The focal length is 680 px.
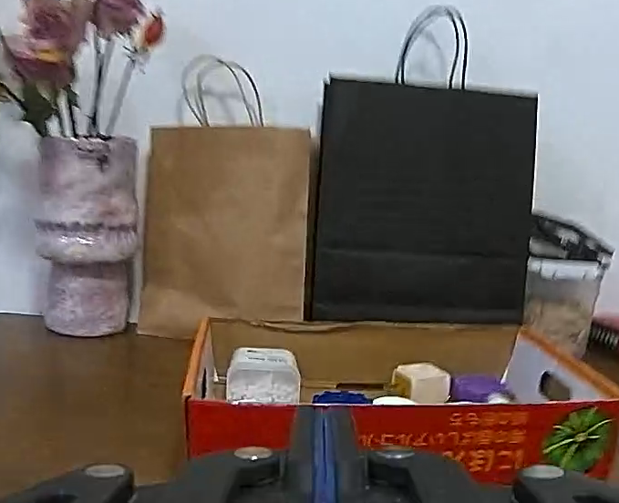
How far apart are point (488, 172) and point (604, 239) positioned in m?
0.253

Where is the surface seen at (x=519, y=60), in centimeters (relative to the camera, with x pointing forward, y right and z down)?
(85.7, 27.9, -25.6)

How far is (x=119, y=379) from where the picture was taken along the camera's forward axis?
0.658m

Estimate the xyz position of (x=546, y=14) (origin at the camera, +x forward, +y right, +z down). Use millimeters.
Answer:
(848, 321, -323)

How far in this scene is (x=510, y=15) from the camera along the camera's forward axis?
0.848 metres

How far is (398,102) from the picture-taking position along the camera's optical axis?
2.509 feet

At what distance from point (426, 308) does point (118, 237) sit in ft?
1.223

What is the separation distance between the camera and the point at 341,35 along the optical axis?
851 millimetres

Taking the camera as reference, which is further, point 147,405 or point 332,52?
point 332,52

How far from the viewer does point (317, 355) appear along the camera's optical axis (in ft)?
2.211

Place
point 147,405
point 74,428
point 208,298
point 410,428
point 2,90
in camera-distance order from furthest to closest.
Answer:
1. point 208,298
2. point 2,90
3. point 147,405
4. point 74,428
5. point 410,428

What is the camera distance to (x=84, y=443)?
0.506m

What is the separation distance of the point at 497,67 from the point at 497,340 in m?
0.381

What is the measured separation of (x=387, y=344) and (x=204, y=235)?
277 mm

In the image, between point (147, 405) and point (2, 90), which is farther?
point (2, 90)

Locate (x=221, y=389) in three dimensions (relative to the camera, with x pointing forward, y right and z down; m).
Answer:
(0.651, -0.086, 0.134)

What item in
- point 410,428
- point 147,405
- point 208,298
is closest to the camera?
point 410,428

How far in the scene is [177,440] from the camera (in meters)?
0.530

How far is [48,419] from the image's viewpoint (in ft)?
1.793

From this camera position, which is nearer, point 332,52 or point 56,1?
point 56,1

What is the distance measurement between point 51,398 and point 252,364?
0.632 ft

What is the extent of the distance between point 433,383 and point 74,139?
0.476m

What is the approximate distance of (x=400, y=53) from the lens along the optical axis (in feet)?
2.804
